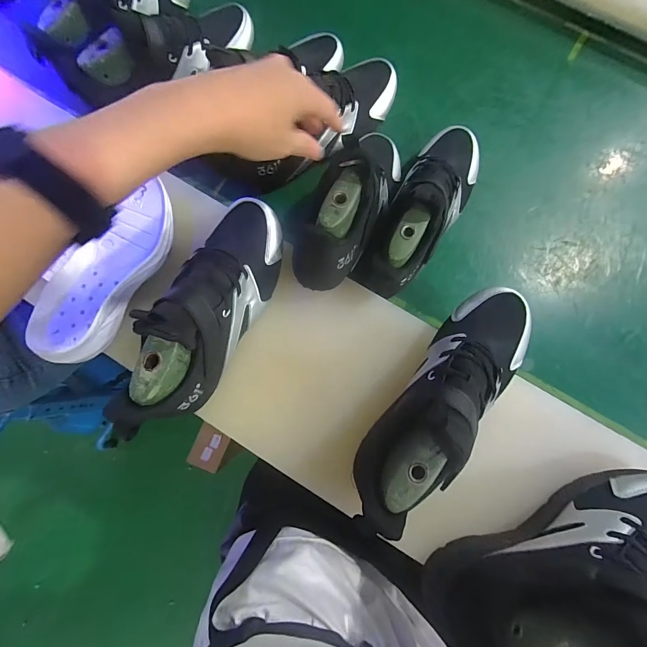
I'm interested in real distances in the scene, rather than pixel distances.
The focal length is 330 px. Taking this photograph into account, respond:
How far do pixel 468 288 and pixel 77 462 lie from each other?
4.497 feet

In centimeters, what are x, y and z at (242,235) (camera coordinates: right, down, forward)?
(-9.2, -10.1, 37.7)

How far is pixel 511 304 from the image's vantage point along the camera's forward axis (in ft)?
1.164

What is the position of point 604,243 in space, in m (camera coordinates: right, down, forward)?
(0.398, -0.113, 0.466)

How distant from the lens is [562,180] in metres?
0.476

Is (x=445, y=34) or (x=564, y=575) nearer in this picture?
(x=564, y=575)

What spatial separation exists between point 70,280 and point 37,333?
0.218 feet

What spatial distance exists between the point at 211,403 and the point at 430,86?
55.1cm

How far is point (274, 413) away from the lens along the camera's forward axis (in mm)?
396

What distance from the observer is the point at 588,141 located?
0.488 metres

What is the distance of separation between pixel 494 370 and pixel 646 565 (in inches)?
7.31

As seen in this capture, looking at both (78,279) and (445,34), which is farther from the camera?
(445,34)

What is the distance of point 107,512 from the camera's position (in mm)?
1159

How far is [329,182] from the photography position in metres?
0.341

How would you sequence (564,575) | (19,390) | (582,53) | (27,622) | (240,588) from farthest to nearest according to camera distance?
(27,622) → (19,390) → (582,53) → (240,588) → (564,575)

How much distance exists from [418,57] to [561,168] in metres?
0.277

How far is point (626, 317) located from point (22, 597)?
5.578ft

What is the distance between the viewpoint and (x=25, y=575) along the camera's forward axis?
1.038 metres

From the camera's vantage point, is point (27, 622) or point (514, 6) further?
point (27, 622)

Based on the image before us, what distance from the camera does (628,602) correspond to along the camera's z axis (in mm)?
228

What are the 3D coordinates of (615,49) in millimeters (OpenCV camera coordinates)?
(456, -428, 513)

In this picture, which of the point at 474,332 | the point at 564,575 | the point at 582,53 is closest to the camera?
the point at 564,575

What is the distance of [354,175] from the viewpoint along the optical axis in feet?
1.140
